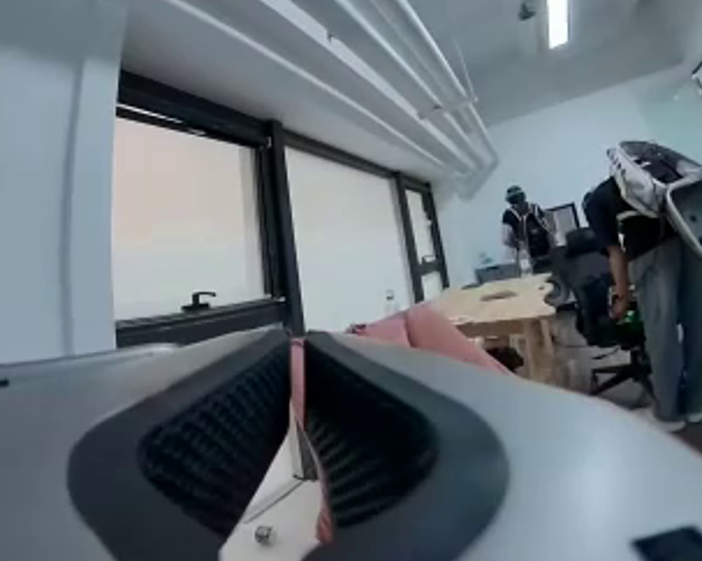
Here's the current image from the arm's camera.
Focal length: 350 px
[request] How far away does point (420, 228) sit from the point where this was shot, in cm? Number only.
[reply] 358.2
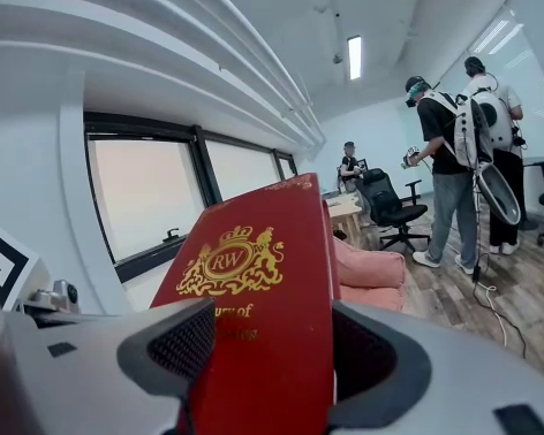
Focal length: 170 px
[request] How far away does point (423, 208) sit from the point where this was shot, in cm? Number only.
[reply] 156.0
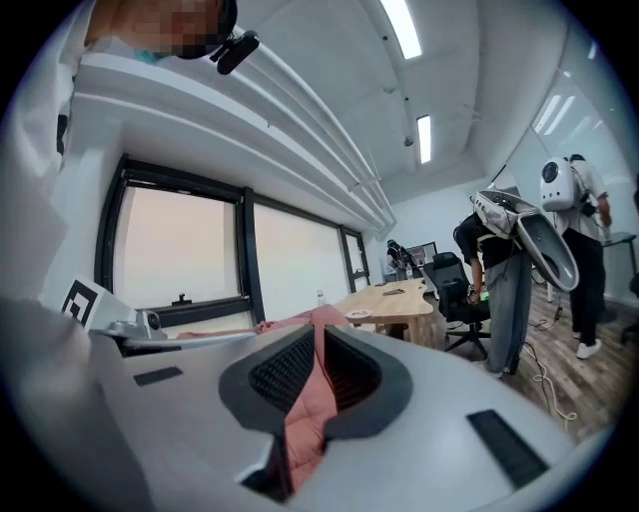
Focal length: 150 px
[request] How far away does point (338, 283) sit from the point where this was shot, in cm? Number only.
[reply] 217.9
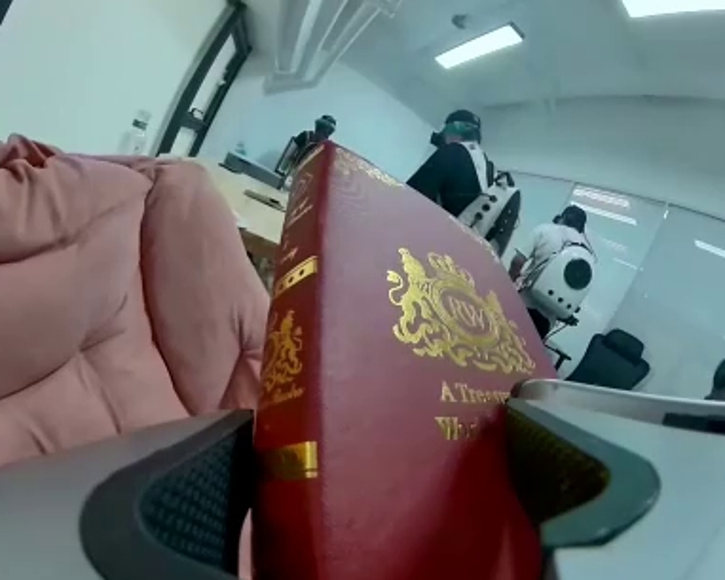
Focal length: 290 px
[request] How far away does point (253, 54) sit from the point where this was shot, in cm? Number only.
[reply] 227.0
